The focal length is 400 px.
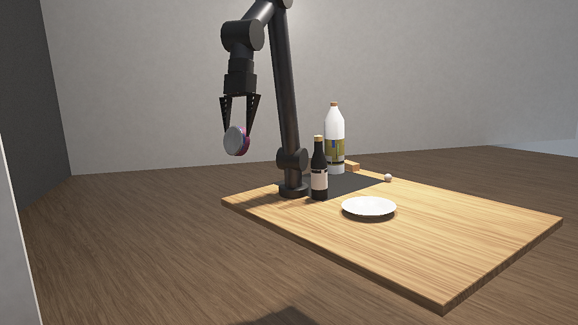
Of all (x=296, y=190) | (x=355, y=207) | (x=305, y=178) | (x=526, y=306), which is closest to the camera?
(x=355, y=207)

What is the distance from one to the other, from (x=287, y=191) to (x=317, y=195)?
0.111 metres

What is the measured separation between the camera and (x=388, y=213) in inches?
50.76

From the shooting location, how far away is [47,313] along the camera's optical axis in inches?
83.19

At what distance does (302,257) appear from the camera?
2602mm

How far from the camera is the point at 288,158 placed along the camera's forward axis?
1.442 metres

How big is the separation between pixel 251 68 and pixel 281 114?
0.302 m

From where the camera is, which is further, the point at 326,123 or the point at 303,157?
the point at 326,123

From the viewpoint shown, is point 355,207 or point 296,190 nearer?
point 355,207

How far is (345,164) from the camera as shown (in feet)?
5.951

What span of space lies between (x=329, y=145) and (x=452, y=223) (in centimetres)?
66.7

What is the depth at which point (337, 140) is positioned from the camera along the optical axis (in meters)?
1.714

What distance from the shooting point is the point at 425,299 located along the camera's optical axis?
83.9 centimetres

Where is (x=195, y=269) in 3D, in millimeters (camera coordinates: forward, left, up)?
(2510, 592, -674)

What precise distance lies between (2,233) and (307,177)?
136.7 centimetres

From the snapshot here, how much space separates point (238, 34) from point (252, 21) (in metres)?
0.052

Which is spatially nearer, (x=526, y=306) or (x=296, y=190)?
(x=296, y=190)

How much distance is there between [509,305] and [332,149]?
1.256 metres

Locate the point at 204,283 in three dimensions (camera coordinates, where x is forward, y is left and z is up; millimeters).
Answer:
(2343, 500, -713)

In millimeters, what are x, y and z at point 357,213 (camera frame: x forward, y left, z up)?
(1294, -224, -165)

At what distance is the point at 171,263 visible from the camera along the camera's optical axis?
8.516ft

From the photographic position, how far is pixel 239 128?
3.639 feet

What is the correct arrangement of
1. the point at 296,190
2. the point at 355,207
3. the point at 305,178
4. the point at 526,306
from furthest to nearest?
the point at 526,306 > the point at 305,178 > the point at 296,190 > the point at 355,207
